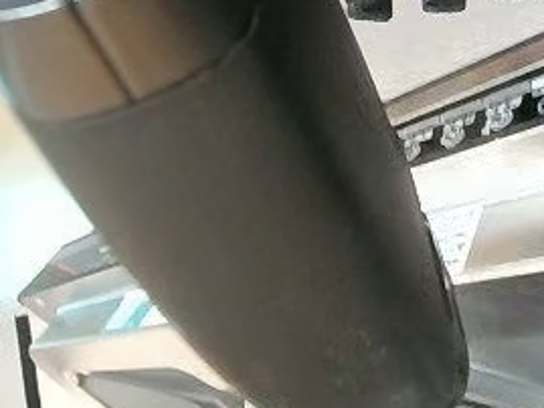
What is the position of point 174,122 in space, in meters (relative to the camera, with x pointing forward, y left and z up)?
(0.065, 0.010, 0.009)

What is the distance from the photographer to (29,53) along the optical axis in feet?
0.21

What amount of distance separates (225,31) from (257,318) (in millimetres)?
41

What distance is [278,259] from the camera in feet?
0.25

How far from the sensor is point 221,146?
6.6 centimetres

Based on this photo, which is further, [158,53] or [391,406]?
[391,406]

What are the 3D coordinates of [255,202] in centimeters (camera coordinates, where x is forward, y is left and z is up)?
(7.1, 0.2, 0.0)

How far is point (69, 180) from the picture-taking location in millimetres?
80

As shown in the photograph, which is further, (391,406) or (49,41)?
(391,406)

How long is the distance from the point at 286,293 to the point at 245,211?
1.5cm

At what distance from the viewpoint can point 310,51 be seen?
0.226 ft

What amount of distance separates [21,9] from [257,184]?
1.13 inches

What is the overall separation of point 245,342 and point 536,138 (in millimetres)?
124

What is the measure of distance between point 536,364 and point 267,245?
4.87 inches

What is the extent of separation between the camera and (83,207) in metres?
0.08

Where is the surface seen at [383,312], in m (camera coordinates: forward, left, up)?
(0.088, -0.016, -0.015)

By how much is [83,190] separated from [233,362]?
0.03 m

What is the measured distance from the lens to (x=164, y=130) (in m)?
0.07

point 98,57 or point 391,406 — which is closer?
point 98,57

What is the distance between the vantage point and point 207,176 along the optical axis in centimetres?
6.9

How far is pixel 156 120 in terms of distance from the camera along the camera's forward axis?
0.214 feet
